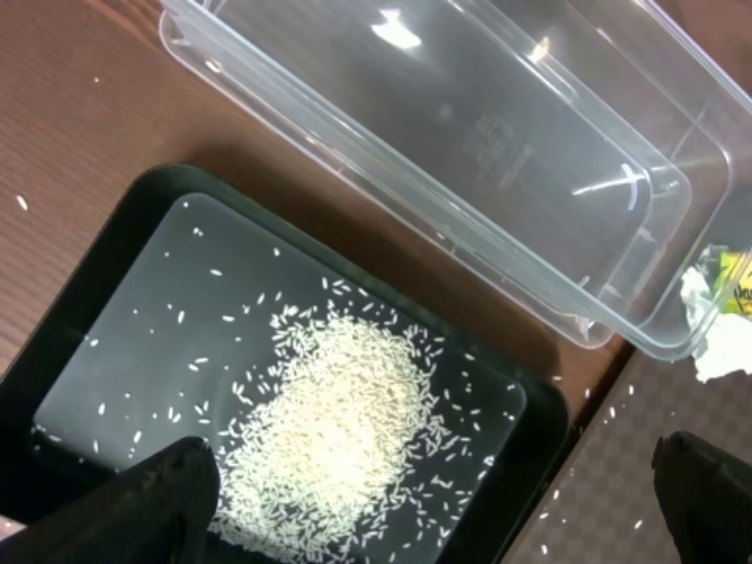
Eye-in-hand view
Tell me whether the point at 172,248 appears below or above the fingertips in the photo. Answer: above
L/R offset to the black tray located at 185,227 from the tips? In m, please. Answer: left: 0.135 metres
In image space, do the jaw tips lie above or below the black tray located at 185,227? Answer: below
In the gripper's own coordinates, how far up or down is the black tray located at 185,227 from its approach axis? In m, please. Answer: down: 0.024 metres
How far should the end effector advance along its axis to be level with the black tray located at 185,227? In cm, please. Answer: 19.3 centimetres
